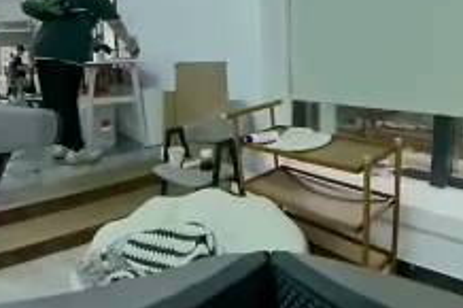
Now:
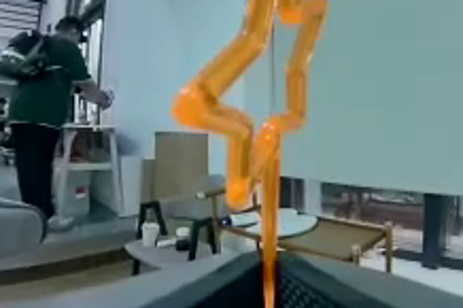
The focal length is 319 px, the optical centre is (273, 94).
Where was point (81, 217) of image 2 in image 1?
[109, 149]
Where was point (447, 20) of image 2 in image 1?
out of view
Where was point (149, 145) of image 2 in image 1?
[170, 77]
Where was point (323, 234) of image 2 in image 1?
[337, 148]
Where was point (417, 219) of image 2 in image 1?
[427, 144]
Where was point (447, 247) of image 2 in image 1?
[454, 168]
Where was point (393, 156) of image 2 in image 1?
[405, 79]
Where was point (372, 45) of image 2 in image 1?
out of view
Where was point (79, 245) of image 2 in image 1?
[109, 173]
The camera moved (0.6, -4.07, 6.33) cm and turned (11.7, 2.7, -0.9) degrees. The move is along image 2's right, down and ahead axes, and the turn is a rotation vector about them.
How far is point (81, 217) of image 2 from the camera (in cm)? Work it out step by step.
In image 1: (109, 149)
Lens distortion: too large to triangulate
Estimated depth: about 216.6 cm
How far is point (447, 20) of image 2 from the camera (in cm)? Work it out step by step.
In image 1: out of view, so can't triangulate
Estimated depth: about 118.6 cm
